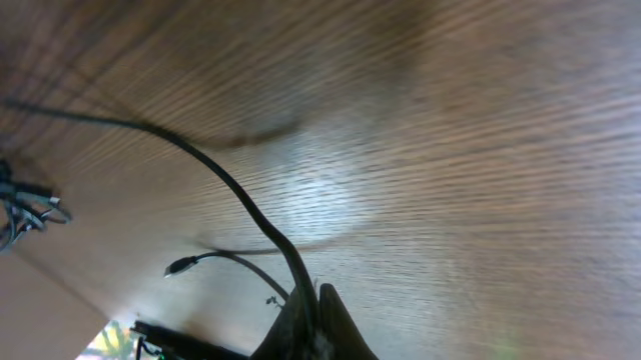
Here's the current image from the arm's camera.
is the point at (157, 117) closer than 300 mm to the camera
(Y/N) Y
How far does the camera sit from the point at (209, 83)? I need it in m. 0.11 m.
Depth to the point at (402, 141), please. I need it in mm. The point at (402, 141) sits about 96 mm away.
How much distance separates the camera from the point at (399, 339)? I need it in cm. Around 19 cm.
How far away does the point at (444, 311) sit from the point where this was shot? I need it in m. 0.15 m or so.
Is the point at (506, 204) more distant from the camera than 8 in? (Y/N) N
